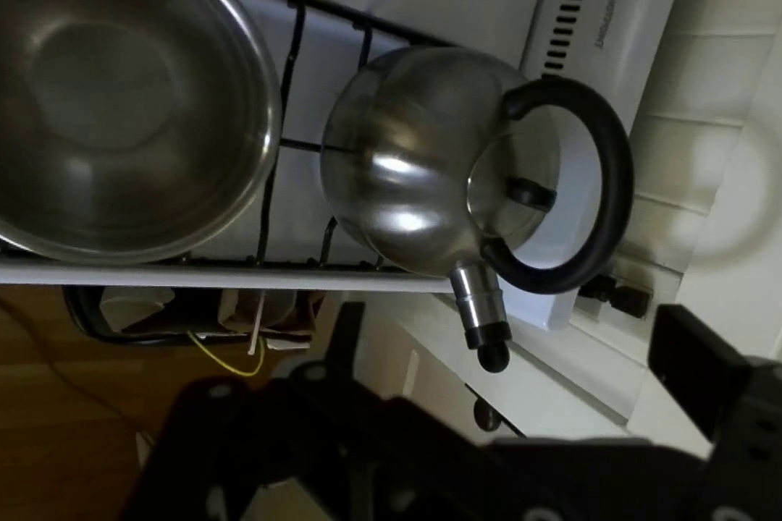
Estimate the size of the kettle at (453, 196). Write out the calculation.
Physical span ≈ 18.6 cm
Edges: (390, 261), (570, 79)
Span in pixels = √((570 - 390)² + (261 - 79)²) = 256 px
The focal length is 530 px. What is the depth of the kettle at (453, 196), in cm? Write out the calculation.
Distance = focal length · physical span / span in pixels = 530 · 18.6 / 256 = 38.5 cm
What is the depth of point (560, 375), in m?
0.643
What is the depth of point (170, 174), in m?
0.364
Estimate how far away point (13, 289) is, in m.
1.187
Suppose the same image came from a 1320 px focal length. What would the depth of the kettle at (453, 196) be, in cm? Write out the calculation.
Distance = focal length · physical span / span in pixels = 1320 · 18.6 / 256 = 95.9 cm
